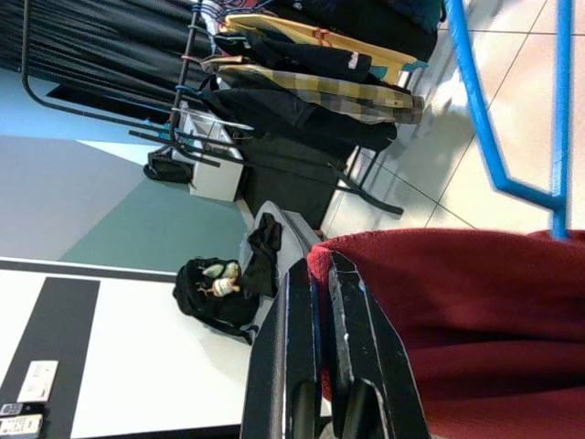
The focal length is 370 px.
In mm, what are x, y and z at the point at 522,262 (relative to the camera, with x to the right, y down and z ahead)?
(72, 14, 115)

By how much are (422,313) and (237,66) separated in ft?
3.468

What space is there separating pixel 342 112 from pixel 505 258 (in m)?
1.064

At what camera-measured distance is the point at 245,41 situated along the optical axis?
1055 millimetres

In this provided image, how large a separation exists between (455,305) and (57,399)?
135.1 cm

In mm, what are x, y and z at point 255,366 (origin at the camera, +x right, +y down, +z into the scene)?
(-8, 29, 73)

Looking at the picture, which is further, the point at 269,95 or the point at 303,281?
the point at 269,95

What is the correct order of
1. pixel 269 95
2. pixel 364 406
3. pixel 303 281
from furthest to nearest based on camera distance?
1. pixel 269 95
2. pixel 303 281
3. pixel 364 406

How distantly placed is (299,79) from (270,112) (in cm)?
12.8

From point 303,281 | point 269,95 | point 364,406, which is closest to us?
point 364,406

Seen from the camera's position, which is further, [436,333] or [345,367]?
[436,333]

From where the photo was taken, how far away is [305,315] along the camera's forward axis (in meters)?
0.080

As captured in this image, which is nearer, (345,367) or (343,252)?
(345,367)

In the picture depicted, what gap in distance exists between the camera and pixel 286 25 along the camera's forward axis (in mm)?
1010

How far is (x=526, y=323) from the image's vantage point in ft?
0.395

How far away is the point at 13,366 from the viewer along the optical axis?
114.8 centimetres

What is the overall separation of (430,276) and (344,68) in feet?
3.496

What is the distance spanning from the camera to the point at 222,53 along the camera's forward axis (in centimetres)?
113.4

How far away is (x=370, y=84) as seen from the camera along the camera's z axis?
1135 mm

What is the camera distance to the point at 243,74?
1.052 metres

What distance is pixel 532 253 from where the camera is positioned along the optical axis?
0.375 ft

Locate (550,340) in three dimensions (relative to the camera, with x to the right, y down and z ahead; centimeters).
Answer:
(8.5, 4.0, 12.1)

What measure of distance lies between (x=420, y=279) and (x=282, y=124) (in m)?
1.094
